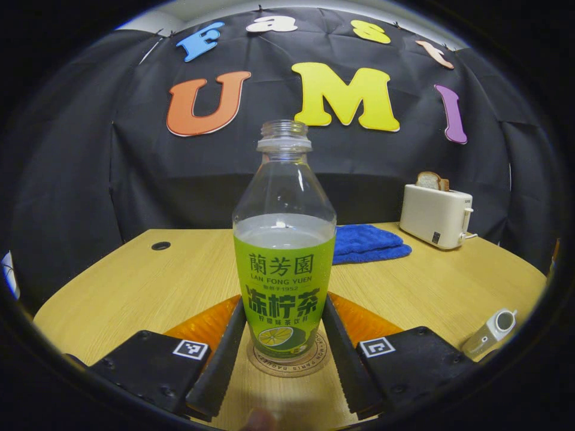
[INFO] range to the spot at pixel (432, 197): 0.355 m
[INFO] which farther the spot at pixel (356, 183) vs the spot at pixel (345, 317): the spot at pixel (356, 183)
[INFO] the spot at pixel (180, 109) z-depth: 0.435 m
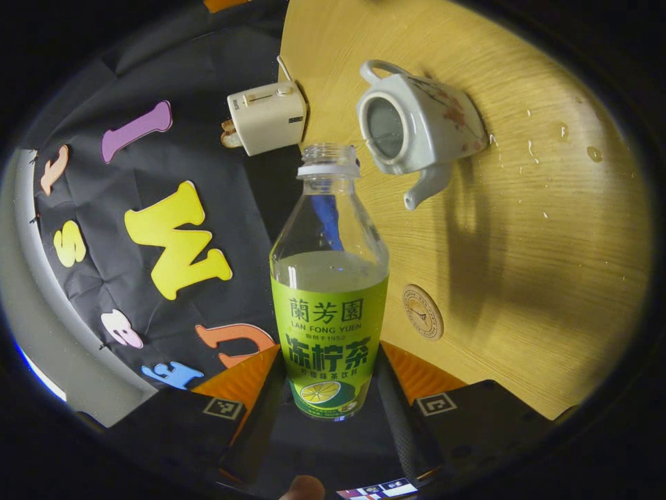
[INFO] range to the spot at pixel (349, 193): 0.091 m
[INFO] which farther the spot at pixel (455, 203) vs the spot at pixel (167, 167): the spot at pixel (167, 167)
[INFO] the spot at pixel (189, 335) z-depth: 0.586 m
